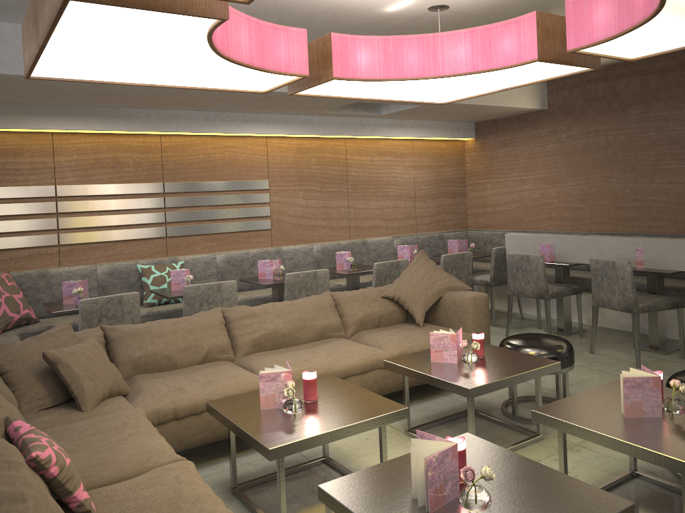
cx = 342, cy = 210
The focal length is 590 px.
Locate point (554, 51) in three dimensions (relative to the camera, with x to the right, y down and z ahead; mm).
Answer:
(979, -736, 2734)

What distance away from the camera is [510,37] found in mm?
2787

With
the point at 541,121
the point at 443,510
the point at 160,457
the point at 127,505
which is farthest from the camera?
the point at 541,121

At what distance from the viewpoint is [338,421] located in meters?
2.39

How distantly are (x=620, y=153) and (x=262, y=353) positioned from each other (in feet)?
13.6

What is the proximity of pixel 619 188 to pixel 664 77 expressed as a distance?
43.7 inches

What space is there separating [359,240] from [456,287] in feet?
7.86

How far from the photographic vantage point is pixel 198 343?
3.38 metres

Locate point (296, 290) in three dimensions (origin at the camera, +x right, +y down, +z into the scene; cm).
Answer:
(-36, 62, 453)

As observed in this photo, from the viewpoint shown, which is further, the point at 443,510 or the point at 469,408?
the point at 469,408

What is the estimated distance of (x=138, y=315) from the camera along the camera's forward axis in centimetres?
391

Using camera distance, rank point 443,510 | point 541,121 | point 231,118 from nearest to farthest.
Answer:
point 443,510
point 231,118
point 541,121

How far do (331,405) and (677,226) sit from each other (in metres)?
4.22

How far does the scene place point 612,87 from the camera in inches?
229

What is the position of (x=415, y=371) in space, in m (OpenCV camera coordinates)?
(0.37, 0.83, 3.04)

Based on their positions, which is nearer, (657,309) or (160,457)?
(160,457)

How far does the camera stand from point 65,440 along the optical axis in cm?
236

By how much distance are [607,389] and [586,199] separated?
386 cm

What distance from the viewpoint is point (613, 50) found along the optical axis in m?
2.59

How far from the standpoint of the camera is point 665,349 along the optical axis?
458 centimetres

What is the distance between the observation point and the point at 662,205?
18.0 ft

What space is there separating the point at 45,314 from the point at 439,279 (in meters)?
3.15

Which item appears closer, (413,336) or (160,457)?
(160,457)
